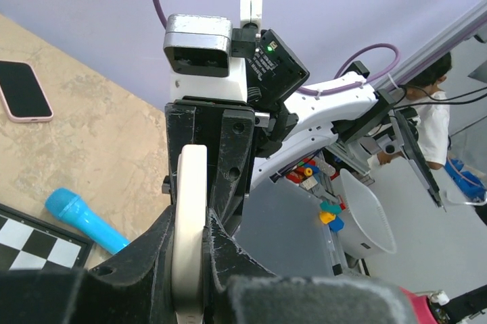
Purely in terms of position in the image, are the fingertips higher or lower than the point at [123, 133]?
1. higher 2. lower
2
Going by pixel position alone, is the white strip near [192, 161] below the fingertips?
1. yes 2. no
2
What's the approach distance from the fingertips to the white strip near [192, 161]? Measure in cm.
0.6 cm.
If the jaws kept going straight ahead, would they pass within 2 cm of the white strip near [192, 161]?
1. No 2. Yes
1
